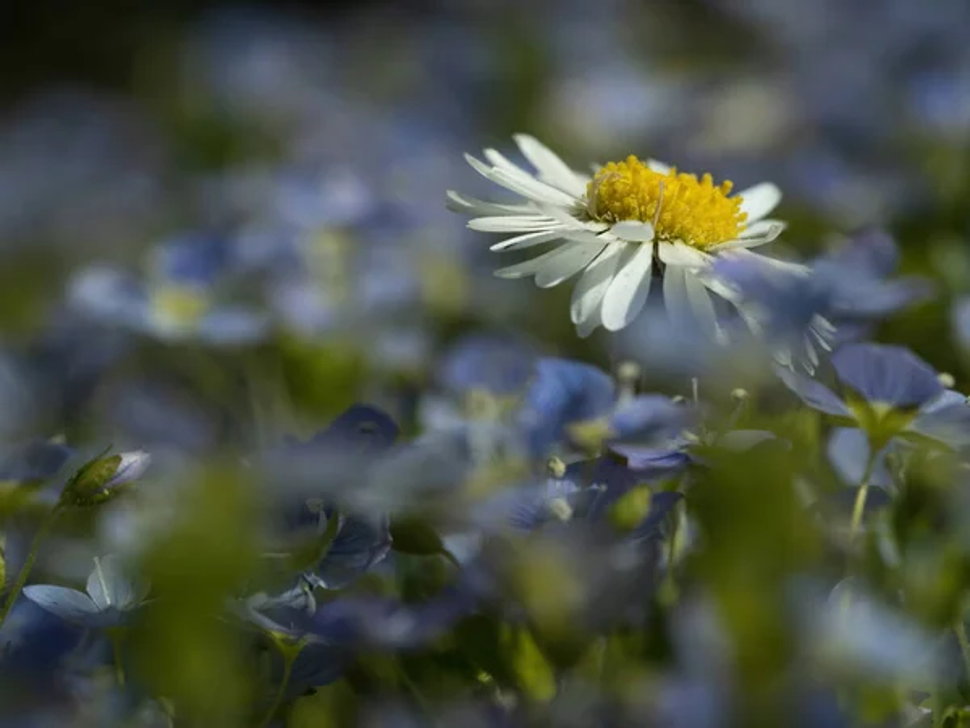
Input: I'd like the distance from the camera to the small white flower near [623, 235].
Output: 0.105 meters or so.
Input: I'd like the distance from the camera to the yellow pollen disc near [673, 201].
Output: 0.111 meters or so.
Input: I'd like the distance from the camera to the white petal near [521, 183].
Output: 0.111 meters or so.
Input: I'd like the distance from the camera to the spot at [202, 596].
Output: 0.073 meters or so.
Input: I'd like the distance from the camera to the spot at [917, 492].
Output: 0.096 meters or so.
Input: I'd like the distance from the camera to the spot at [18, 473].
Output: 0.106 meters or so.
